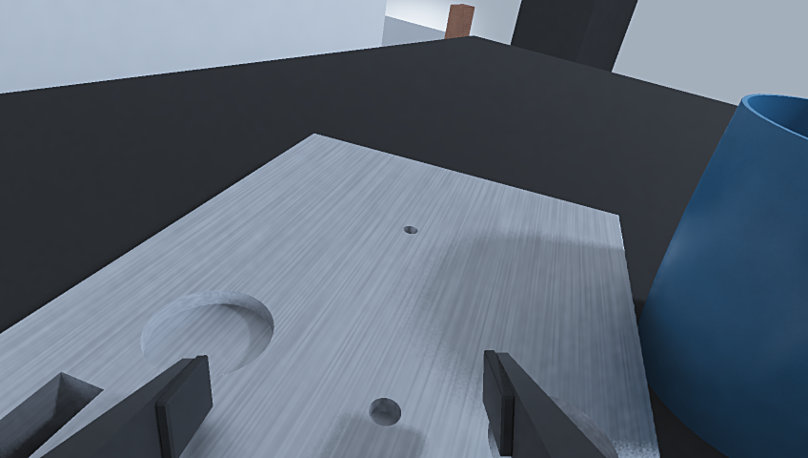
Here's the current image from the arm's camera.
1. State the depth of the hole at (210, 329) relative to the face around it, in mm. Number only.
6
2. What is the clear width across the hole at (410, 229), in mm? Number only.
6
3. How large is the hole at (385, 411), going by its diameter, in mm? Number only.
8
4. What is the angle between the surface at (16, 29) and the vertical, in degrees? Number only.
0
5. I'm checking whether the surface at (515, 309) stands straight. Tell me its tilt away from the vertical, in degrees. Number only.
90
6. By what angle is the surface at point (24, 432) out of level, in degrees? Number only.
90
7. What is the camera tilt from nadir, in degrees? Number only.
59
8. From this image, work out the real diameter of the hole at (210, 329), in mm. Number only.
34
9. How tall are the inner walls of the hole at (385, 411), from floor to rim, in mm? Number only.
5
